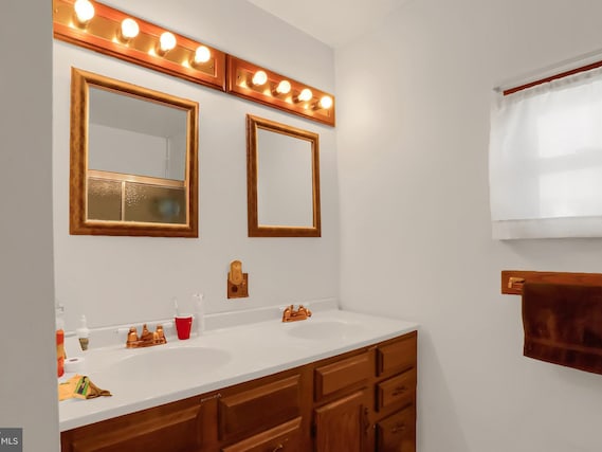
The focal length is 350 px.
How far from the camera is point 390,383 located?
5.52 feet

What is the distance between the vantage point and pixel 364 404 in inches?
61.6

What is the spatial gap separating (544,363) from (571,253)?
463 millimetres

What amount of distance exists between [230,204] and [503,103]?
1347mm

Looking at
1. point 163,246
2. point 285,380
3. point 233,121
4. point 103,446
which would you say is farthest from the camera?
point 233,121

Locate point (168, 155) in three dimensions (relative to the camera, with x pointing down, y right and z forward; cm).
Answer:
(-32, -60, 156)

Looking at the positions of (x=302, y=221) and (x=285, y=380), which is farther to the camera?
(x=302, y=221)

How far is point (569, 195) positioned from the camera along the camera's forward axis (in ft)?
4.60

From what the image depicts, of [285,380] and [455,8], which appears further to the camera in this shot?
[455,8]

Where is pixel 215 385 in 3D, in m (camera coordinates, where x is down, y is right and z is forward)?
(0.49, -0.26, 1.06)

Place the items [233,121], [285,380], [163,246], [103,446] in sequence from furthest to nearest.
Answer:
[233,121] > [163,246] > [285,380] > [103,446]

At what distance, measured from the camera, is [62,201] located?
4.19 feet

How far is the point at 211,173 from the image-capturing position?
5.60ft

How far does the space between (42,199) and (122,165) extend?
1156mm

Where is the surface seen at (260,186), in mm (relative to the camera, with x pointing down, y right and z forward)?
(-215, -222, 1910)

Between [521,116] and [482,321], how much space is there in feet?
3.02

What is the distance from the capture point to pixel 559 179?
1432 millimetres

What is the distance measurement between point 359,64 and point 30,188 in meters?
2.16

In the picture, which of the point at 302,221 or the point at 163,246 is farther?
the point at 302,221

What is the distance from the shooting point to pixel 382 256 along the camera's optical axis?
204 centimetres

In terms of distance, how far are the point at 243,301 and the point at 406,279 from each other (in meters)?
0.89

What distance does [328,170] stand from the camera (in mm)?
2278

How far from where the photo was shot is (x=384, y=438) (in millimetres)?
1657
